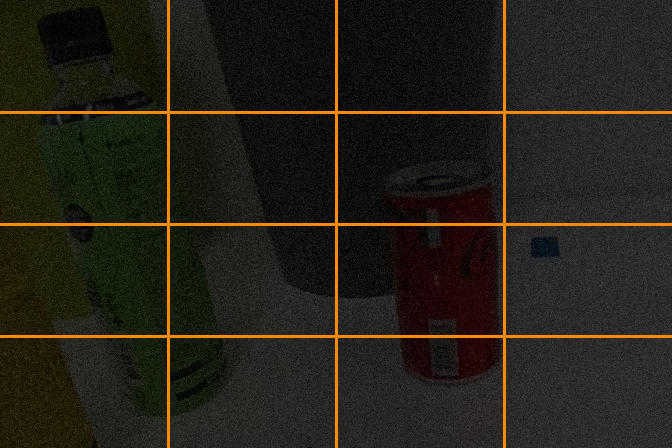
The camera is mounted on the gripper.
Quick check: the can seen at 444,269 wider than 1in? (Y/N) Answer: Y.
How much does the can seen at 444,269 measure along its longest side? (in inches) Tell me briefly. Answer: It's 4.5in long.
